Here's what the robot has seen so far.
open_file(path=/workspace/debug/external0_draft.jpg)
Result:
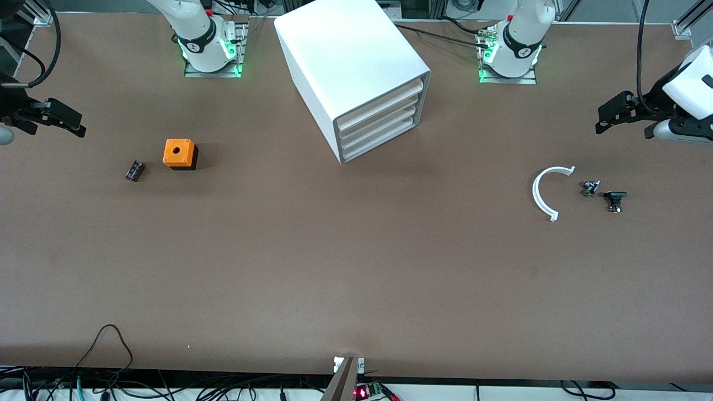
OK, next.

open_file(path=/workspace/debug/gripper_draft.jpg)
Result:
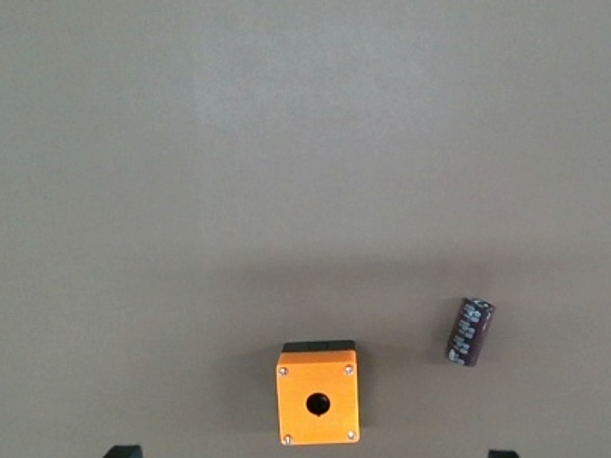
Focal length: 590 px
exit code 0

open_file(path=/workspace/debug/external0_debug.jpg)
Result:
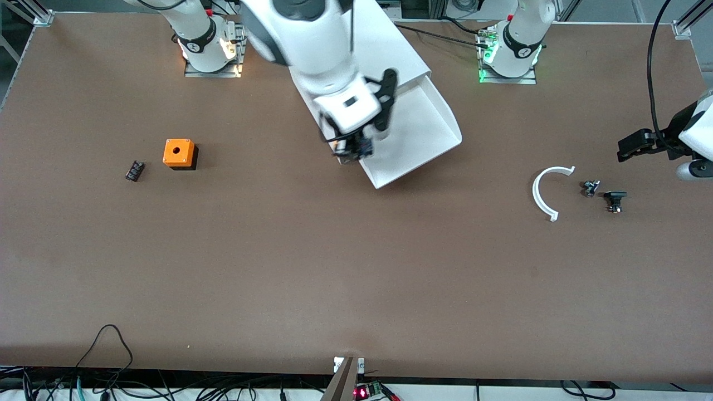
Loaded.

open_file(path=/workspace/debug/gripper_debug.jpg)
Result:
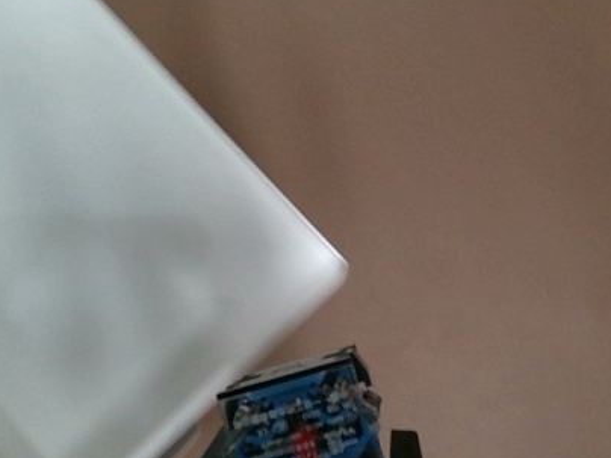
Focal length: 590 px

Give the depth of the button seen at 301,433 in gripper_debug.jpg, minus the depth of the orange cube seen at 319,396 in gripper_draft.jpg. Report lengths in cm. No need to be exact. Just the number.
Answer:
-40
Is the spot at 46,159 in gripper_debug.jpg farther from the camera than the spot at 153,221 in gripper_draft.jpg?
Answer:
No
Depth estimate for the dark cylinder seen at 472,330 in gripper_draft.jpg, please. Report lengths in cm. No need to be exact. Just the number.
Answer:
54
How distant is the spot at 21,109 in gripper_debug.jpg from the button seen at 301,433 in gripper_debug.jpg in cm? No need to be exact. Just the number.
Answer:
28
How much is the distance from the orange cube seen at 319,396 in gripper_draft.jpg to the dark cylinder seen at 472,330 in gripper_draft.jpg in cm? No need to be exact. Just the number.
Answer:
16
